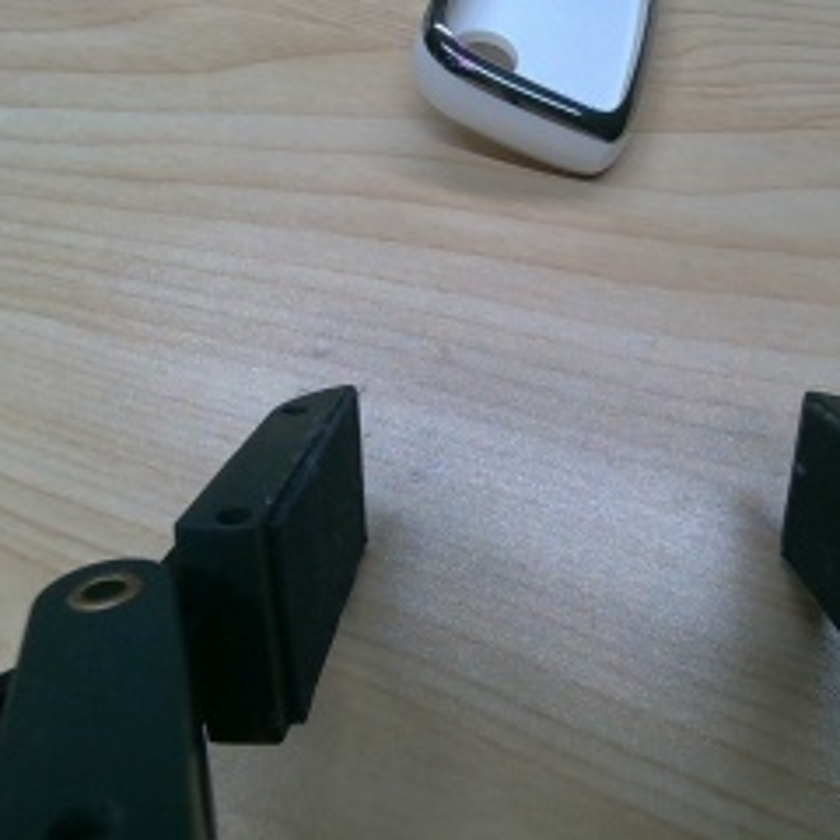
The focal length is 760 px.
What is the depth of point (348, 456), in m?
0.089
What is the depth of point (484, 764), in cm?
9.6
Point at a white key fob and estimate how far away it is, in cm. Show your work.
Position in the image: (526, 61)
Endpoints: (421, 87), (635, 87)
Apparent span = 635 − 421 = 214 px
Physical span ≈ 3.8 cm
Depth = focal length × physical span / apparent span = 760 × 3.8 / 214 = 13.5 cm
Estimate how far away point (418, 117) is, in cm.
15.0
